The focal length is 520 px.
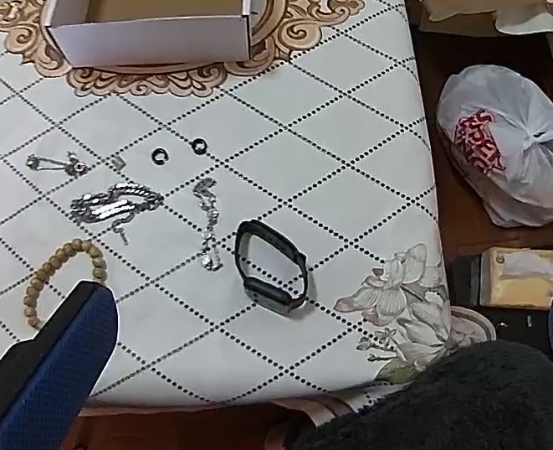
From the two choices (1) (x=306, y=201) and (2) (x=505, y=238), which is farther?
(2) (x=505, y=238)

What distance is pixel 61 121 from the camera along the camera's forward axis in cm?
44.5

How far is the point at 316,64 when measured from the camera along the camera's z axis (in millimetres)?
458

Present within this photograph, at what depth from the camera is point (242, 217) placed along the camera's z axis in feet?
1.387

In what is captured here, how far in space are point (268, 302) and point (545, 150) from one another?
564 millimetres

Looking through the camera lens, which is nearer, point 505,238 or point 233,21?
point 233,21

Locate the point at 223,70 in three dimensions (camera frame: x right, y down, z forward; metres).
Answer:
(-0.050, -0.139, 0.457)

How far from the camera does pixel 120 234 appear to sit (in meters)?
0.419

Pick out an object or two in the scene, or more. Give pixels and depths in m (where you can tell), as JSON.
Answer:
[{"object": "wooden bead bracelet", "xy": [60, 268]}, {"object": "black watch band", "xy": [271, 266]}, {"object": "safety pin", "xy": [69, 167], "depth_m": 0.433}, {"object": "thin silver chain", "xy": [212, 212]}, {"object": "plastic bag", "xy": [514, 143], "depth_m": 0.710}]

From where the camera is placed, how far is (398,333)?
39.7 cm

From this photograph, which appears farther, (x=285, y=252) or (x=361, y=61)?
(x=361, y=61)

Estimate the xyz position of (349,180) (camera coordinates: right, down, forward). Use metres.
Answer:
(0.061, -0.037, 0.430)

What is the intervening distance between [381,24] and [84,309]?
1.465 feet

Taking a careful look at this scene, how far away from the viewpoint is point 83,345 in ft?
0.330

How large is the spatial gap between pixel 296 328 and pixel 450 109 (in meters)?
0.584

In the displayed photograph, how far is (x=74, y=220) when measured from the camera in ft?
1.384

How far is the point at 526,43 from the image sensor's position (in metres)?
0.905

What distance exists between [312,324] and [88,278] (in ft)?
0.609
